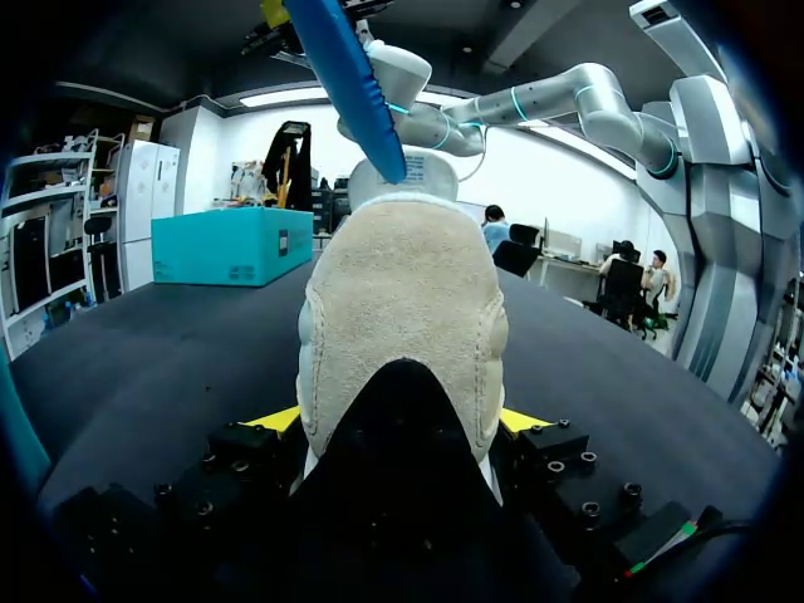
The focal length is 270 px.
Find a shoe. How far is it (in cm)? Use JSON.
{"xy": [403, 314], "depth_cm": 8.8}
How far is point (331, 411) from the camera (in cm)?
8.3
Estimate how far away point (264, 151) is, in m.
2.732
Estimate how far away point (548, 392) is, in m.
0.191
